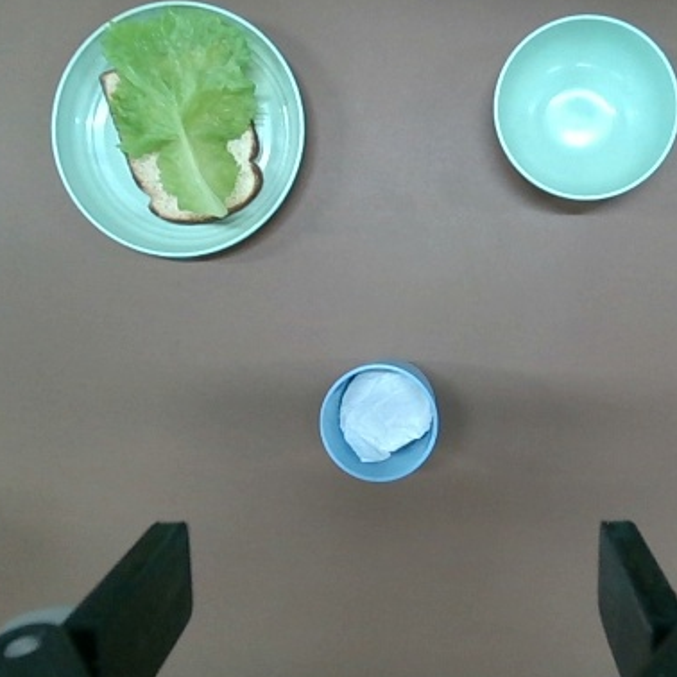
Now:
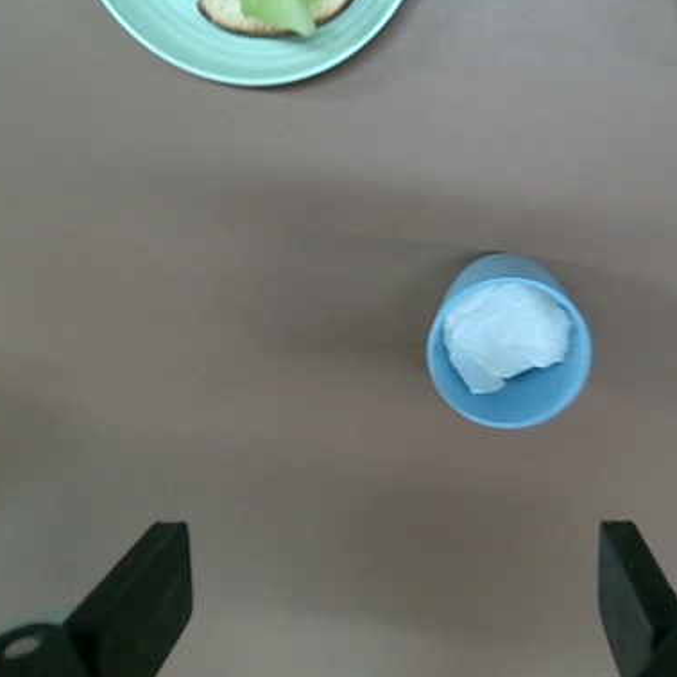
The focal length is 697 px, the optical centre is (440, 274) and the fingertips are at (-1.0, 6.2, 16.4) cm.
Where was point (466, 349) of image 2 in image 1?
[358, 430]
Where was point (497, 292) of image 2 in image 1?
[378, 385]
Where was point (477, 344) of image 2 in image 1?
[367, 426]
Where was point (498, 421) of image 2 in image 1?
[380, 477]
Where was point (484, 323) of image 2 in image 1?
[371, 409]
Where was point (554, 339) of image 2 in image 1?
[423, 415]
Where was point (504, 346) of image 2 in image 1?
[389, 426]
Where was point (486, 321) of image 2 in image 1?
[372, 408]
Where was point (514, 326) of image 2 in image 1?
[395, 410]
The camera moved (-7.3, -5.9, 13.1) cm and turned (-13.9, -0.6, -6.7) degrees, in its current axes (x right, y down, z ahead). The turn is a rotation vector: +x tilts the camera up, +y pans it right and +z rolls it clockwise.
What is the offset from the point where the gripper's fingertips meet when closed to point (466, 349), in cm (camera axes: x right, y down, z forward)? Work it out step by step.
Match in image 1: (358, 430)
Lens distortion: small
Corrected for the turn = (358, 430) rotated by (13.9, 0.6, 6.7) degrees = (360, 249)
Parallax in x = 360 - 466 = -106 px
Pixels from centre = 360 - 440 = -80 px
Depth = (focal length * move right - pixels from centre * move ahead) / parallax = (697 * (-7.3) - (-80) * 13.1) / (-106) = (-5088.1 - (-1048)) / (-106) = -4040.1 / (-106) = 38.1 cm
Right of the camera = (x - centre x) * depth / focal length = (466 - 440) * 38.1 / 697 = 1.4 cm
Down from the camera = (y - centre y) * depth / focal length = (349 - 274) * 38.1 / 697 = 4.1 cm
From the fingertips = (right, down, depth) - fingertips = (1.4, 4.1, 38.1) - (-1.0, 6.2, 16.4) = (2.4, -2.1, 21.7) cm
Would the fingertips close on that exact spot? no
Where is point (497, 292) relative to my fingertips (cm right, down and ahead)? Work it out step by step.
Match in image 1: (378, 385)
Lens distortion: small
Corrected for the turn = (378, 385) rotated by (13.9, 0.6, 6.7) degrees = (383, 208)
Parallax in x = 383 - 497 = -114 px
Pixels from centre = 383 - 440 = -57 px
Depth = (focal length * move right - pixels from centre * move ahead) / parallax = (697 * (-7.3) - (-57) * 13.1) / (-114) = (-5088.1 - (-746.7)) / (-114) = -4341.4 / (-114) = 38.1 cm
Right of the camera = (x - centre x) * depth / focal length = (497 - 440) * 38.1 / 697 = 3.1 cm
Down from the camera = (y - centre y) * depth / focal length = (292 - 274) * 38.1 / 697 = 1.0 cm
From the fingertips = (right, down, depth) - fingertips = (3.1, 1.0, 38.1) - (-1.0, 6.2, 16.4) = (4.1, -5.2, 21.7) cm
Would the fingertips close on that exact spot? no
